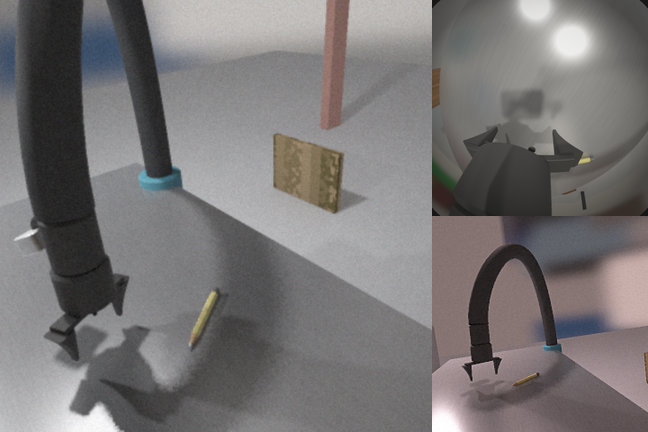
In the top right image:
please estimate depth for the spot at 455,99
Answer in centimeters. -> 12.6 cm
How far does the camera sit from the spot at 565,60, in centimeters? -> 9.3 cm
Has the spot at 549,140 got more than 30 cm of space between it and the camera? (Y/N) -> N
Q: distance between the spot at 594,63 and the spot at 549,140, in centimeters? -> 13.0 cm
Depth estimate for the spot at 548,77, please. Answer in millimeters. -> 103 mm
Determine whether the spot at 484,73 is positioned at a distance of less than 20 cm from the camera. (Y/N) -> Y
